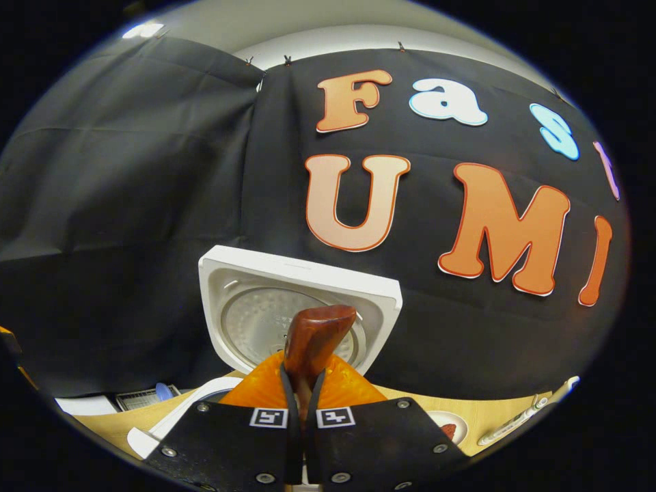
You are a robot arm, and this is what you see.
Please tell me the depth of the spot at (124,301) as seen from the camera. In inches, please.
About 17.5in
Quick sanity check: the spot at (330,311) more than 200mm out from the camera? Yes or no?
No
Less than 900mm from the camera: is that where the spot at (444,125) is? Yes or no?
Yes
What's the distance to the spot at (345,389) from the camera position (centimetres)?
About 8.5cm
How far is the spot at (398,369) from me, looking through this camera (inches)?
About 19.5in
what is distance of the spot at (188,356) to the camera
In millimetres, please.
About 683mm
